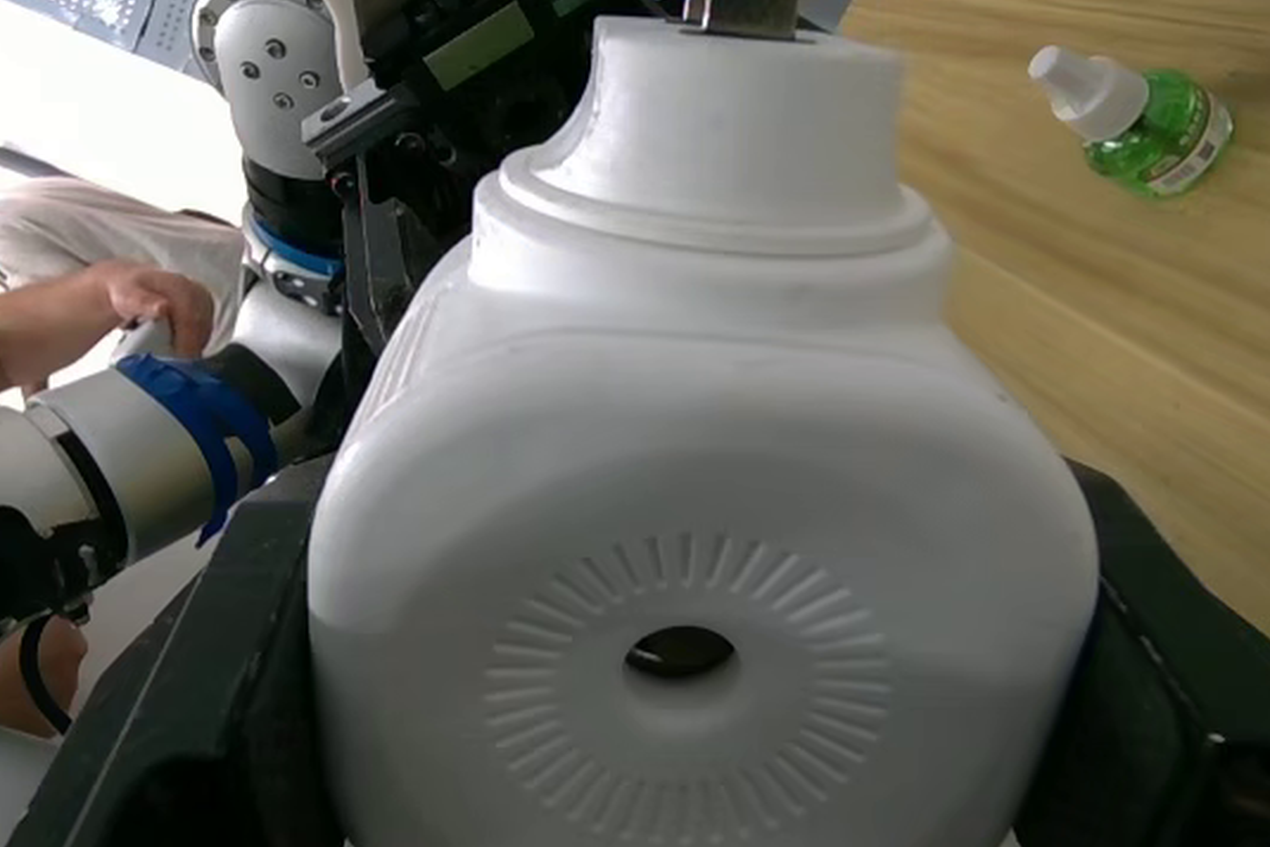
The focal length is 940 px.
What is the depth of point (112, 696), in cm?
6.2
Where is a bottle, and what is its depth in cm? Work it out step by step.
Position in the image: (1154, 129)
Opposite edges: (1055, 112), (1223, 145)
Apparent size = √((1223 - 1055)² + (145 - 112)²) = 171 px
True size ≈ 6.1 cm
Distance from the camera = focal length × true size / apparent size = 940 × 6.1 / 171 = 33.5 cm
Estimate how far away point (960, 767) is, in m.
0.070
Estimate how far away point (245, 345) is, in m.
0.338
